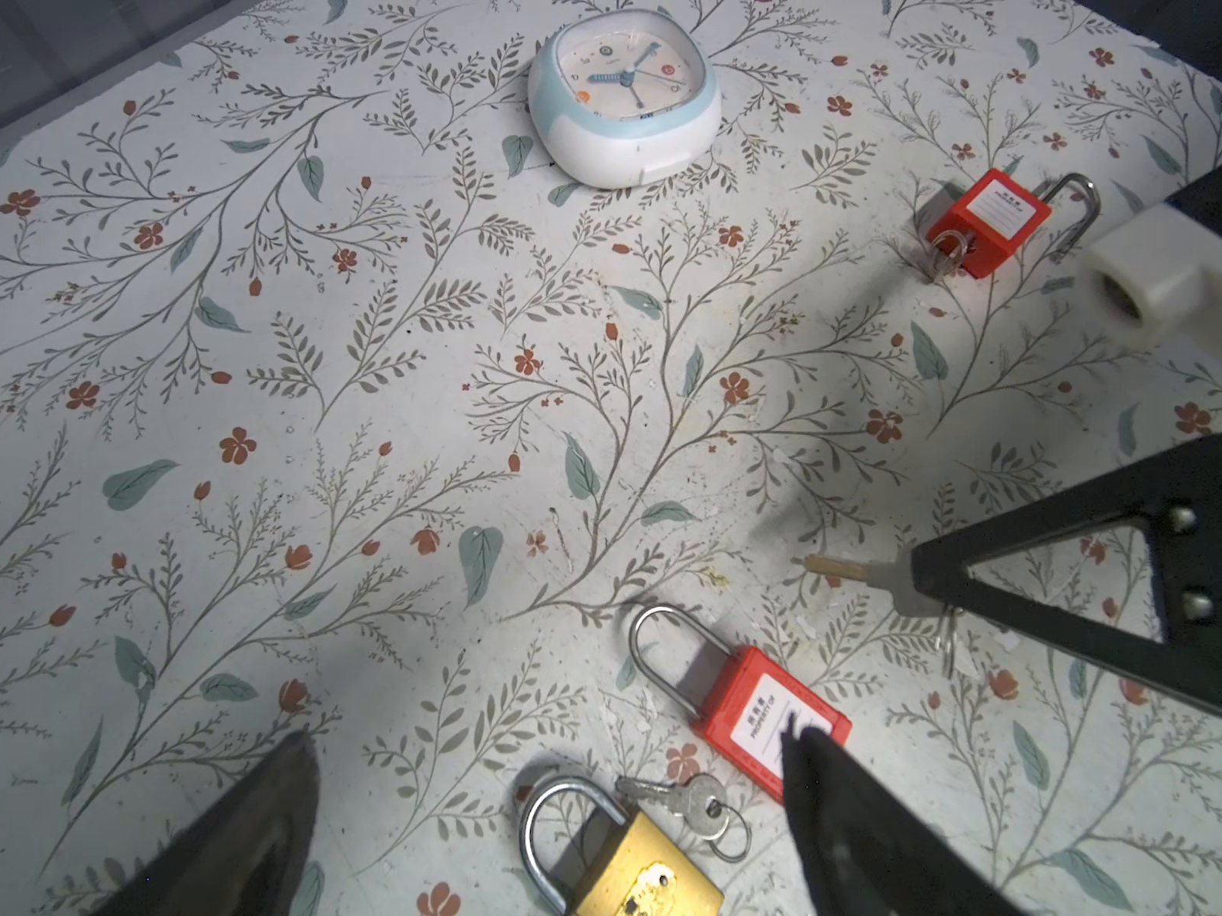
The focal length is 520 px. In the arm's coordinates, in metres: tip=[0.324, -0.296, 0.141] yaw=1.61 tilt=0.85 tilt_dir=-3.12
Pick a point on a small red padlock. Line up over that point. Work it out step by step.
Small red padlock: at (754, 698)
Where the gripper would land: (542, 721)
Error right in the picture ≈ 0.081 m
Error up in the picture ≈ 0.008 m
Picture right, in the arm's axes = (cos(yaw), sin(yaw)) = (cos(1.61), sin(1.61)) = (-0.039, 0.999)
Picture up, in the arm's axes = (-sin(yaw), cos(yaw)) = (-0.999, -0.039)
Move = error right * picture right + error up * picture up = 0.081 * (-0.039, 0.999) + 0.008 * (-0.999, -0.039) = (-0.011, 0.081) m
Target = tip + move = (0.324, -0.296) + (-0.011, 0.081) = (0.313, -0.215) m
Distance to move = sqrt((-0.011)^2 + 0.081^2) = 0.082 m
Lined up to begin with (within 0.02 m)? 0.082 >= 0.02, so no
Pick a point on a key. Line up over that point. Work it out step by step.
Key: at (698, 800)
Where the gripper would land: (542, 721)
Error right in the picture ≈ 0.061 m
Error up in the picture ≈ -0.027 m
Picture right, in the arm's axes = (cos(yaw), sin(yaw)) = (cos(1.61), sin(1.61)) = (-0.039, 0.999)
Picture up, in the arm's axes = (-sin(yaw), cos(yaw)) = (-0.999, -0.039)
Move = error right * picture right + error up * picture up = 0.061 * (-0.039, 0.999) + (-0.027) * (-0.999, -0.039) = (0.025, 0.062) m
Target = tip + move = (0.324, -0.296) + (0.025, 0.062) = (0.349, -0.234) m
Distance to move = sqrt(0.025^2 + 0.062^2) = 0.067 m
Lined up to begin with (within 0.02 m)? 0.067 >= 0.02, so no
